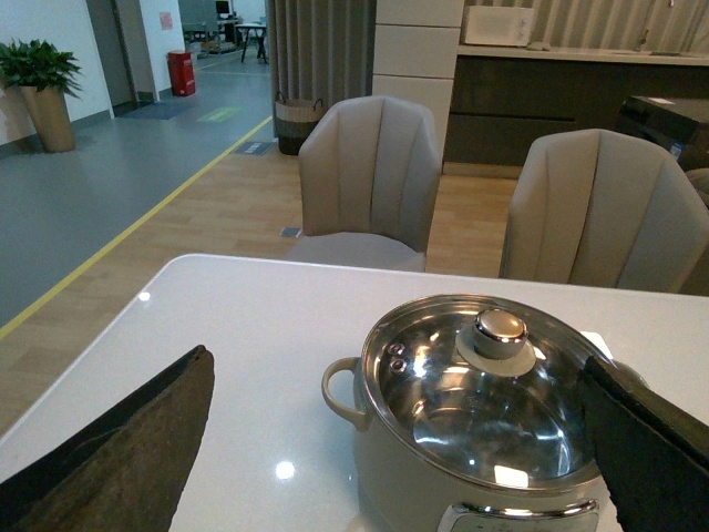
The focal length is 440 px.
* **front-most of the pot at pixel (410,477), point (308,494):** the pot at pixel (410,477)
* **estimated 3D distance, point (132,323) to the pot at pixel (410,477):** 52.0 centimetres
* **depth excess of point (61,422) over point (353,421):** 12.2 centimetres
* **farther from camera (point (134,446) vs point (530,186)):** point (530,186)
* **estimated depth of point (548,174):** 102.1 centimetres
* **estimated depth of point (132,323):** 67.9 centimetres
